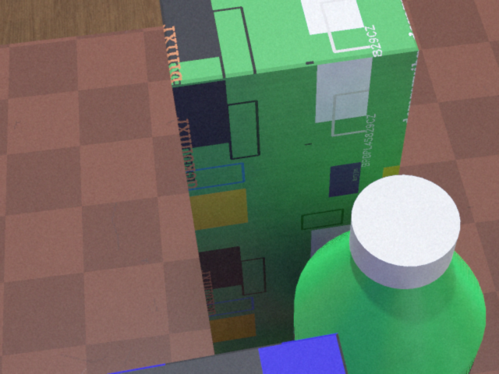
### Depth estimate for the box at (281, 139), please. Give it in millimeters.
300 mm

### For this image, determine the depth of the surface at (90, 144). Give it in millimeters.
500 mm

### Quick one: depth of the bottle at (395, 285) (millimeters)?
266 mm

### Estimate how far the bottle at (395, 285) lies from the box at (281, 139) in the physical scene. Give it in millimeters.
63 mm

